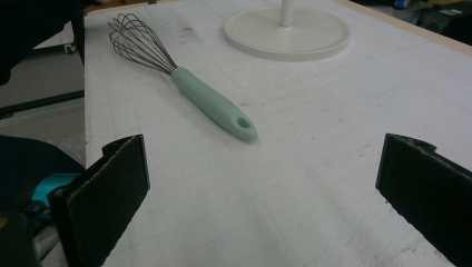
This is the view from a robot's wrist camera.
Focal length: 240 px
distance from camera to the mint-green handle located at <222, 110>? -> about 232 millimeters
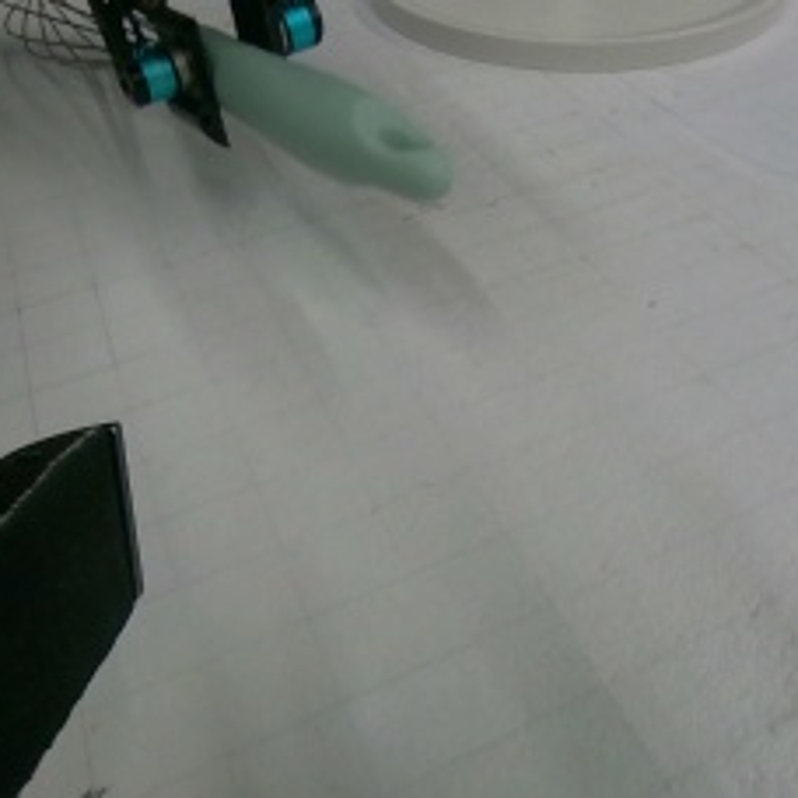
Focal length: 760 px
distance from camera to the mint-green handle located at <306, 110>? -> about 202 millimeters
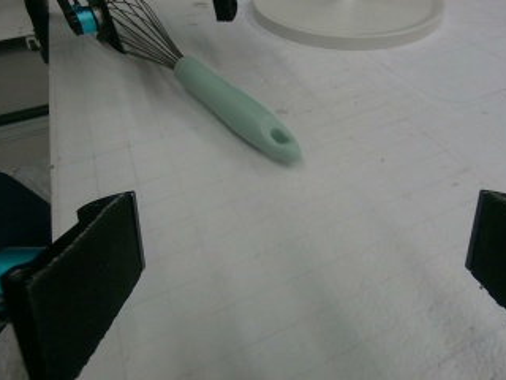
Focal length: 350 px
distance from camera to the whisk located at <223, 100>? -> about 235 millimeters
